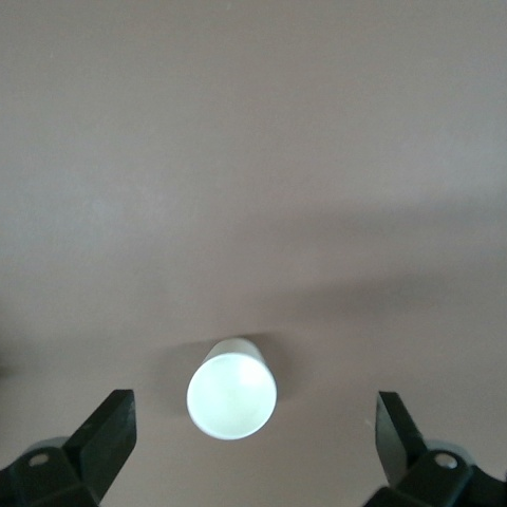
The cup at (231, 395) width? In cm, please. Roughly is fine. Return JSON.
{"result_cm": 7}
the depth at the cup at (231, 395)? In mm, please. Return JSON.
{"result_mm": 349}
